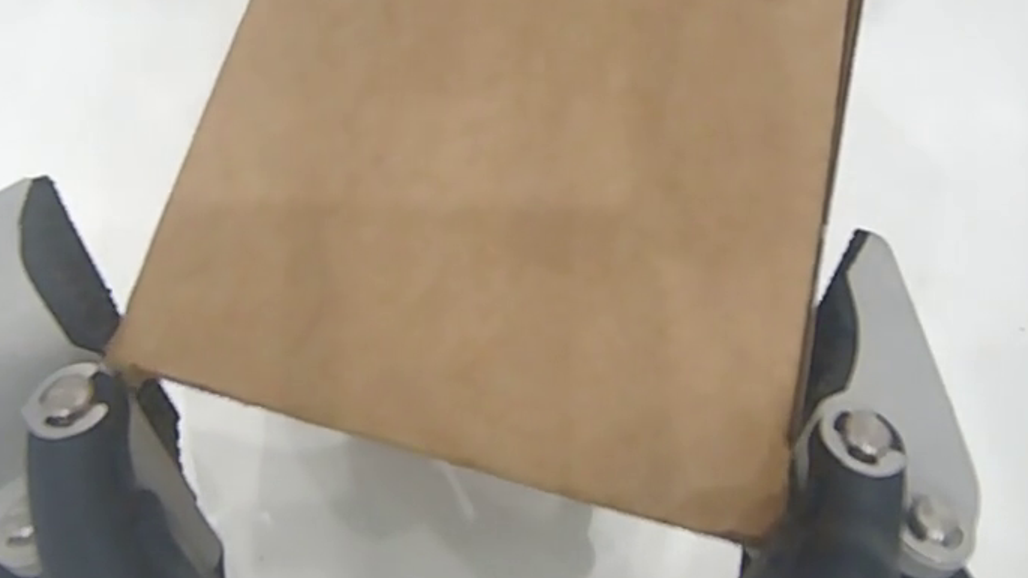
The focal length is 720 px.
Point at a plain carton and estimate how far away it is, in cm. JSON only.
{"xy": [521, 122], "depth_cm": 9.1}
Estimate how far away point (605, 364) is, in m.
0.087
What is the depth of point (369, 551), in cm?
15.0
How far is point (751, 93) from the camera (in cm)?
9.7
